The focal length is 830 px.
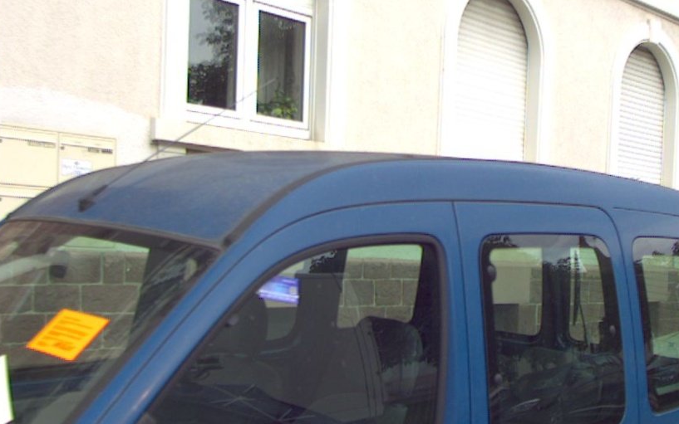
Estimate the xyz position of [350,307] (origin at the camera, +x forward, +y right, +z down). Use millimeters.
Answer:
(2002, 25, 227)

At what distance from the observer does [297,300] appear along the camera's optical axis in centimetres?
231

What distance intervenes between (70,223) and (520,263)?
1.18 meters

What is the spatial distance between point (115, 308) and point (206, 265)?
0.19 meters

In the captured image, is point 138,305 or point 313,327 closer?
point 138,305

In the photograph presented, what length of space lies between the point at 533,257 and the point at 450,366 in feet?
6.58

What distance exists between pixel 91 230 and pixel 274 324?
0.75 metres

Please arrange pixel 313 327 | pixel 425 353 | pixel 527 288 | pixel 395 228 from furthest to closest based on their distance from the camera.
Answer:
pixel 425 353
pixel 527 288
pixel 313 327
pixel 395 228

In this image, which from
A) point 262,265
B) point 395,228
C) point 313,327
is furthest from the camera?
point 313,327

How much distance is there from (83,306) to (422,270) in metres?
0.80

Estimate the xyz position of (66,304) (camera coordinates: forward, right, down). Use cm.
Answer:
(167, -55, 18)

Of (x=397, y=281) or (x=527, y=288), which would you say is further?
(x=527, y=288)

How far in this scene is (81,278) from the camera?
5.66 ft

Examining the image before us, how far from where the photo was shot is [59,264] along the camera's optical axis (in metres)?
1.83

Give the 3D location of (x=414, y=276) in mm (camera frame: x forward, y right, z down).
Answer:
(1991, 179, 153)

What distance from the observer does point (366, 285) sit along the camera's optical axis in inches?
70.6

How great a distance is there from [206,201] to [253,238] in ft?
1.13

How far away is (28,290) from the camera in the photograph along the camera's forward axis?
179 cm

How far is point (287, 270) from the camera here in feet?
5.10

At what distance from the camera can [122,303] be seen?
1.60 meters

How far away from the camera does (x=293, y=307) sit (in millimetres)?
2617

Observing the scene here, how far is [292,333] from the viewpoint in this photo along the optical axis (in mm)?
2510

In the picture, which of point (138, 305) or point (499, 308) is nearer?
point (138, 305)
